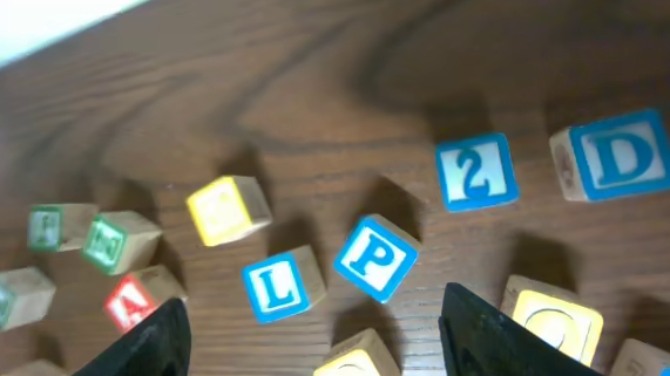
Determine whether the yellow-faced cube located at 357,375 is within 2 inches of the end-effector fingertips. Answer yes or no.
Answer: no
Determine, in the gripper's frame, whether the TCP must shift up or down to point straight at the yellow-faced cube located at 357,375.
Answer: down
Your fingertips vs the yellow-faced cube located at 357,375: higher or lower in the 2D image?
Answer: higher
